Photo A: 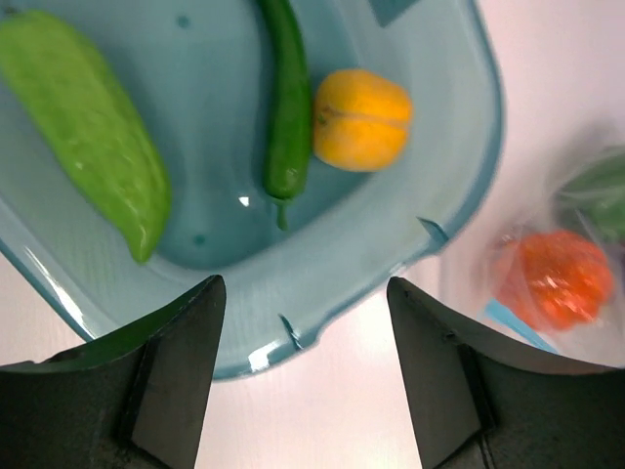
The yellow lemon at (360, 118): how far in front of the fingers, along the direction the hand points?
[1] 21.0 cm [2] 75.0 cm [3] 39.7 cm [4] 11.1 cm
4

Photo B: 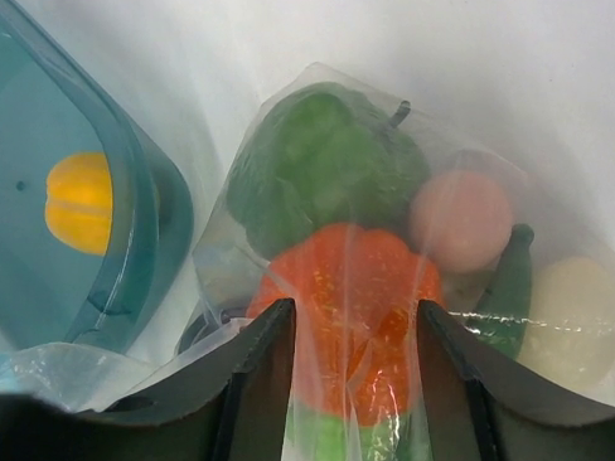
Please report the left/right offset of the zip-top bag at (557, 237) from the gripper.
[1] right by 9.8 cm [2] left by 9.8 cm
1

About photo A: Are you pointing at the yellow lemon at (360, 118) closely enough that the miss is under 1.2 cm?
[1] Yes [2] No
2

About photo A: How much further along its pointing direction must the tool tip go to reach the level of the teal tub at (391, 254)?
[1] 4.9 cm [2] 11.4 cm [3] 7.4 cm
1

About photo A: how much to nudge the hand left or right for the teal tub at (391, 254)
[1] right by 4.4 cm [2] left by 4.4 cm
1

